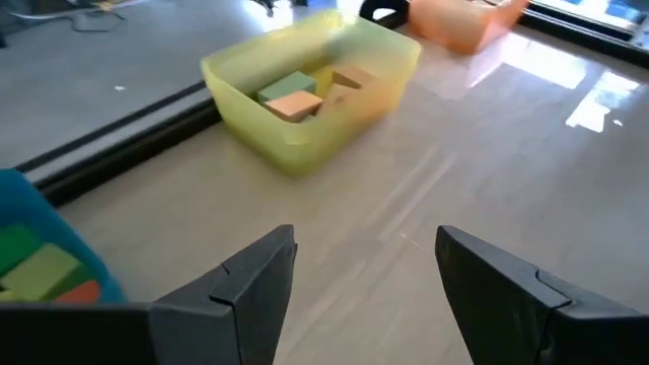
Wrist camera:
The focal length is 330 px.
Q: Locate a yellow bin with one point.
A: (254, 75)
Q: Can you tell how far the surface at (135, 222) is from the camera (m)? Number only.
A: 0.254
